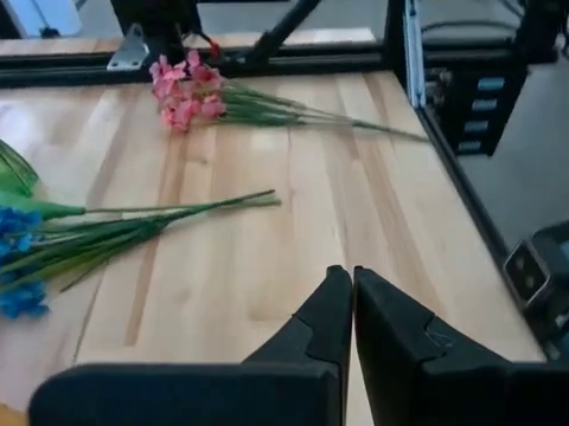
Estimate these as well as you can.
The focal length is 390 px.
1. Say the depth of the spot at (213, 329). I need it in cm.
Around 31.6 centimeters.
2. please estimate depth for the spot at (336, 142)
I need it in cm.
Around 48.5 centimeters.
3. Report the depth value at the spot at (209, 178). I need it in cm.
Around 44.9 centimeters.
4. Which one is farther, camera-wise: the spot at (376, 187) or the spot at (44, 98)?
The spot at (44, 98).
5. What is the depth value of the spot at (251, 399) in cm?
Around 3.6 centimeters.
